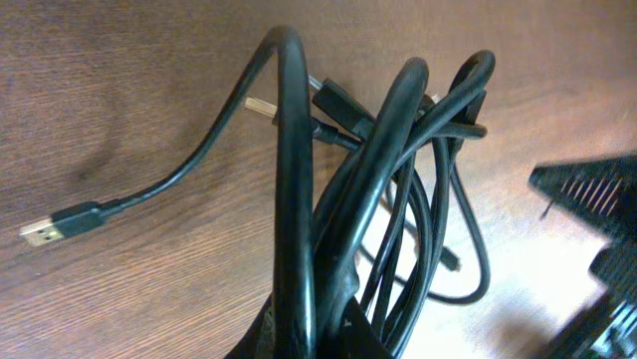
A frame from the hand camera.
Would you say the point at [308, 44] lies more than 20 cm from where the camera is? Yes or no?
Yes
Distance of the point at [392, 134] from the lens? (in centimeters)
7.7 cm
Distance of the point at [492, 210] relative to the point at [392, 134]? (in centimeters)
34.0 cm
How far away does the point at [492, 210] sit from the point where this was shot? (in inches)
14.3 in
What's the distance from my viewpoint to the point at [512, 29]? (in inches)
14.9 in
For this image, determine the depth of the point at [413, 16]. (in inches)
11.9 in
